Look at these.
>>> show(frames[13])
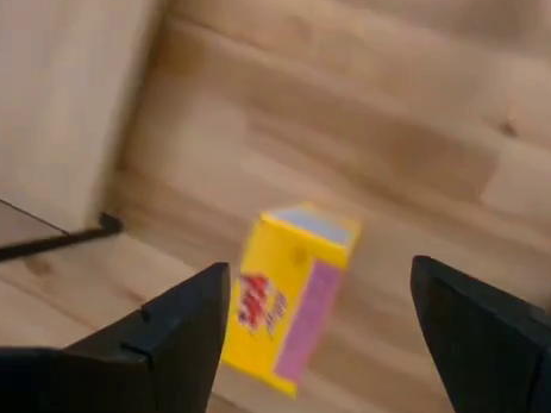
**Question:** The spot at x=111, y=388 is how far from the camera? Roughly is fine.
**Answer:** The distance from the camera to the spot at x=111, y=388 is 5 centimetres.

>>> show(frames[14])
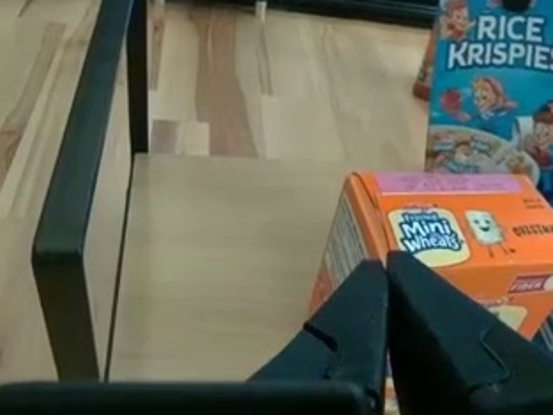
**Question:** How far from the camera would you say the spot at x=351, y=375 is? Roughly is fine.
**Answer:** Along the camera's viewing axis, the spot at x=351, y=375 is 6 centimetres out.

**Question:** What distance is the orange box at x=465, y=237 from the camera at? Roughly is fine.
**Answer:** In camera coordinates, the orange box at x=465, y=237 has a depth of 17 centimetres.

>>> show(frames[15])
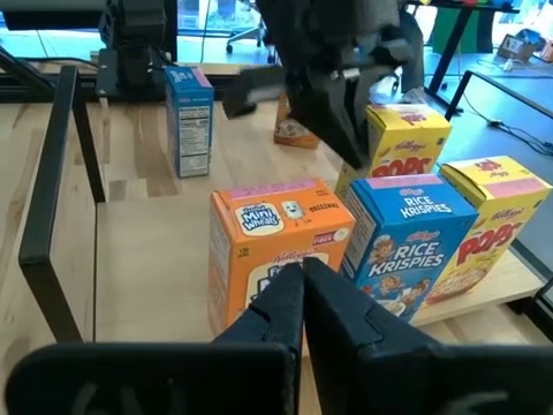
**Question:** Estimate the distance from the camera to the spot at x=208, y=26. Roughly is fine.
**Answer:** The estimated depth of the spot at x=208, y=26 from the camera is 339 centimetres.

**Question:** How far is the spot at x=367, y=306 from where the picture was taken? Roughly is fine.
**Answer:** Judging by eye, the spot at x=367, y=306 is 7 centimetres from the camera.

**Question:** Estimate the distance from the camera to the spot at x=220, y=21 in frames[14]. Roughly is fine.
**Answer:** Seen from the camera, the spot at x=220, y=21 in frames[14] lies at a depth of 60 centimetres.

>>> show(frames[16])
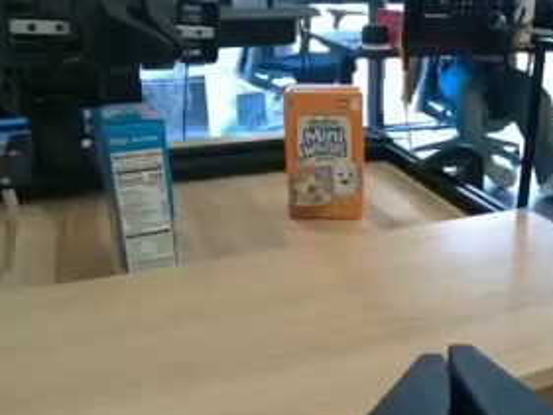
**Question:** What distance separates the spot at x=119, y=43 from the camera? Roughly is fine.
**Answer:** The depth at the spot at x=119, y=43 is 55 centimetres.

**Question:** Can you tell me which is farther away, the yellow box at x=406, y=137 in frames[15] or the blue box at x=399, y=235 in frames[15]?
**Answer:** Comparing the yellow box at x=406, y=137 in frames[15] with the blue box at x=399, y=235 in frames[15], the object at greater depth is the yellow box.

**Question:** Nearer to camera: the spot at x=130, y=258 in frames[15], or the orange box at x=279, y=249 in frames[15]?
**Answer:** Comparing how far the spot at x=130, y=258 in frames[15] and the orange box at x=279, y=249 in frames[15] are from the camera, the nearer is the orange box at x=279, y=249 in frames[15].

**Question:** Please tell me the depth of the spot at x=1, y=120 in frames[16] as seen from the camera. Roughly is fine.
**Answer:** The picture puts the spot at x=1, y=120 in frames[16] at a depth of 105 centimetres.

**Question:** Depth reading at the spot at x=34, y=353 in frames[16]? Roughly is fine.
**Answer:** In camera coordinates, the spot at x=34, y=353 in frames[16] has a depth of 35 centimetres.

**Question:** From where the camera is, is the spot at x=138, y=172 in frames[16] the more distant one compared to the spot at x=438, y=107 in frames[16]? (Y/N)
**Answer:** N

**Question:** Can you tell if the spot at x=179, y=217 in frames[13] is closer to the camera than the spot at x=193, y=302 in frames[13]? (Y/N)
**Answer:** N

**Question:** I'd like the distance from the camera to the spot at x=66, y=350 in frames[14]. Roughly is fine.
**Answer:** From the lens, the spot at x=66, y=350 in frames[14] is about 16 centimetres away.

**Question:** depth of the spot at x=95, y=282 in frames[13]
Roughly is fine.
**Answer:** The camera is separated from the spot at x=95, y=282 in frames[13] by 34 centimetres.

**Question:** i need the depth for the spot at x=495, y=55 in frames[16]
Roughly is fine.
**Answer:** The estimated depth of the spot at x=495, y=55 in frames[16] from the camera is 261 centimetres.

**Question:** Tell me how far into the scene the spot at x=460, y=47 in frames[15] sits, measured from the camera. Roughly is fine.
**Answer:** The spot at x=460, y=47 in frames[15] is at a depth of 398 centimetres.

